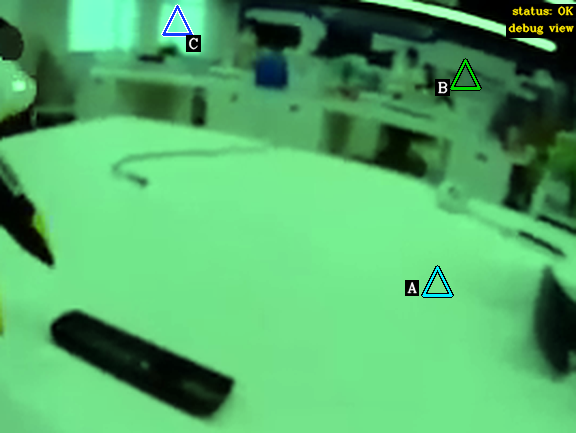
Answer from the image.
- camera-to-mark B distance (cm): 541
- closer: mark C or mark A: mark A
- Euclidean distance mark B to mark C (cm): 377
